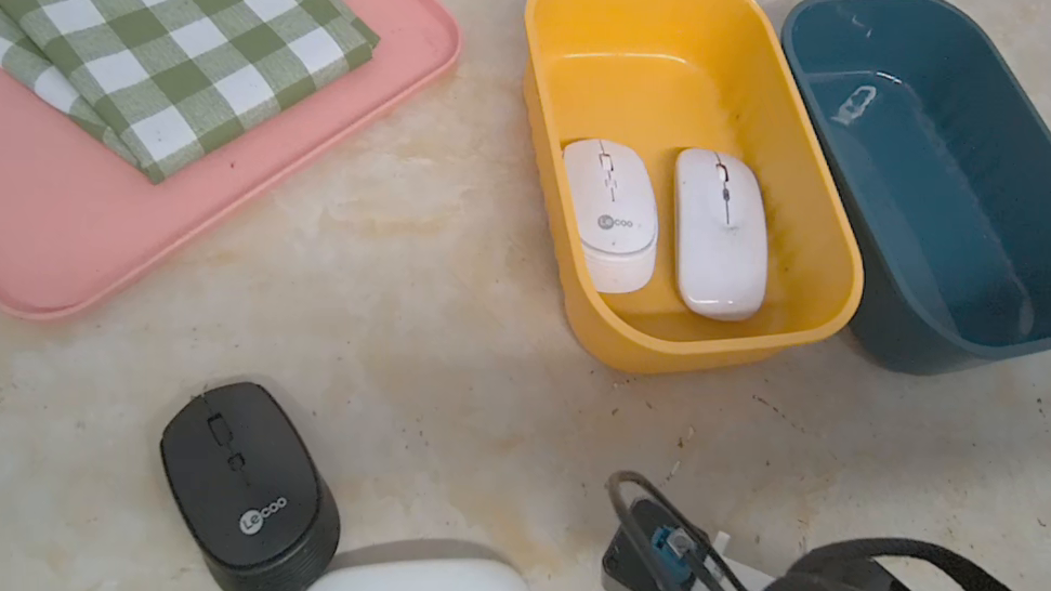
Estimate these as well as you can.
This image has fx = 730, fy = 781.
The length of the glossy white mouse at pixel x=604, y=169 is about 4 inches.
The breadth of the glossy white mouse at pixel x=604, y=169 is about 2 inches.
